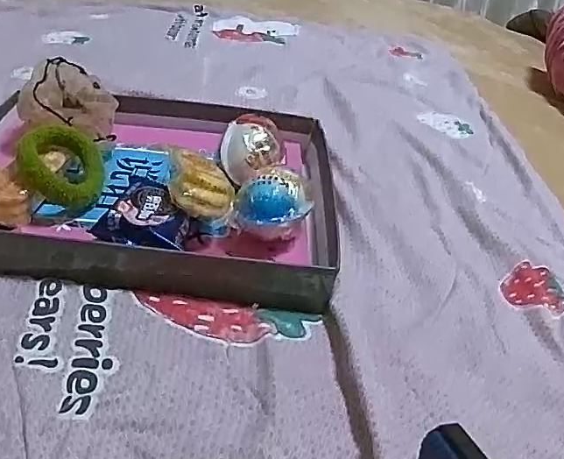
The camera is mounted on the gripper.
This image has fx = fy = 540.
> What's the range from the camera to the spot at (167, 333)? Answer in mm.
It's 302 millimetres away.
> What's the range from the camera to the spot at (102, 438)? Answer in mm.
It's 228 millimetres away.
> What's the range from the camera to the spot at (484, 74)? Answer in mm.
It's 932 millimetres away.
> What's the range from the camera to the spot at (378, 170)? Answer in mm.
It's 506 millimetres away.
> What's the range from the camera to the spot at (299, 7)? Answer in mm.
It's 1114 millimetres away.
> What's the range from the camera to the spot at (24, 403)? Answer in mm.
It's 236 millimetres away.
